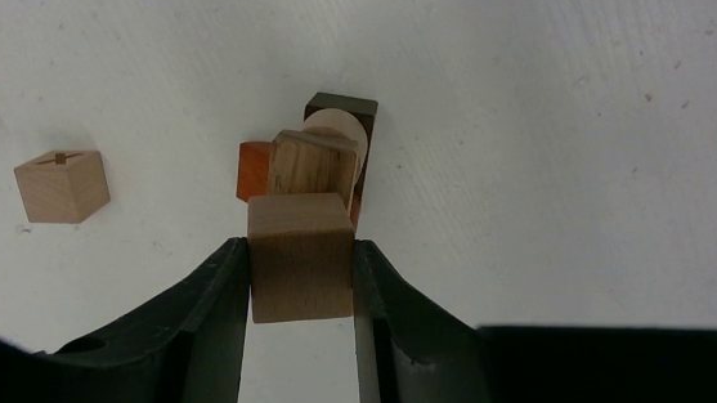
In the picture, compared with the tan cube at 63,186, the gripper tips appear lower.
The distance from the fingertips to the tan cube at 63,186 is 16 centimetres.
